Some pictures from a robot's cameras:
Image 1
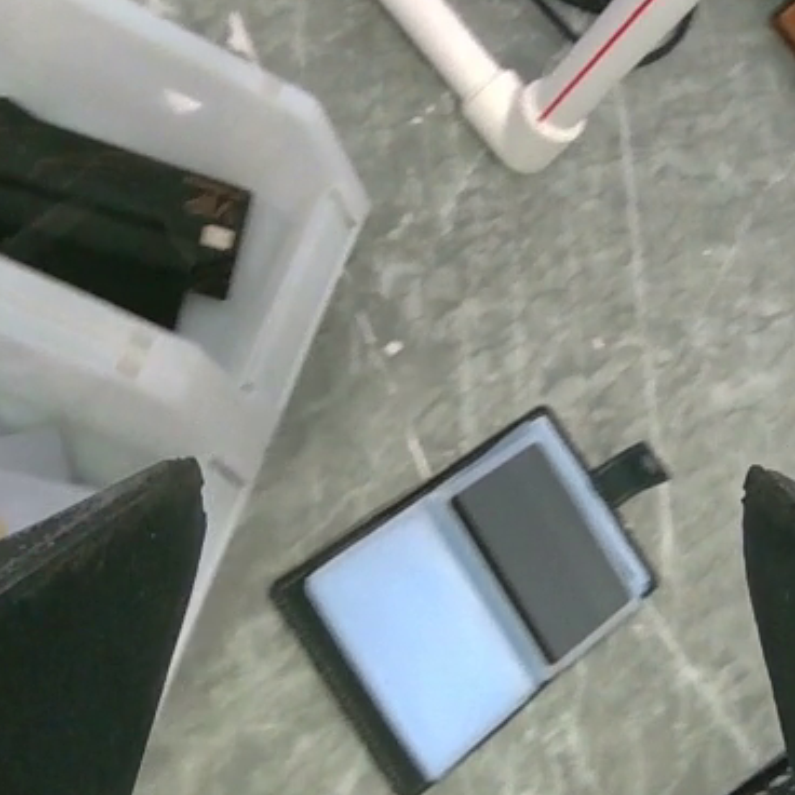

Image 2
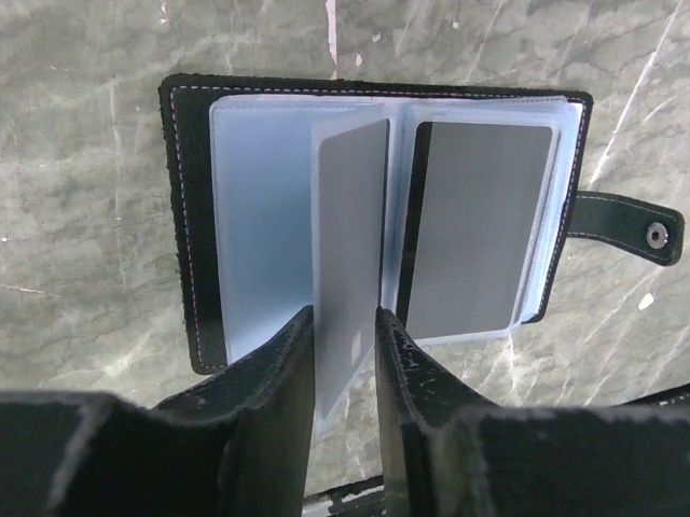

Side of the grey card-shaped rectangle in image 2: right.
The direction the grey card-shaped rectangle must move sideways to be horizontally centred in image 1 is left.
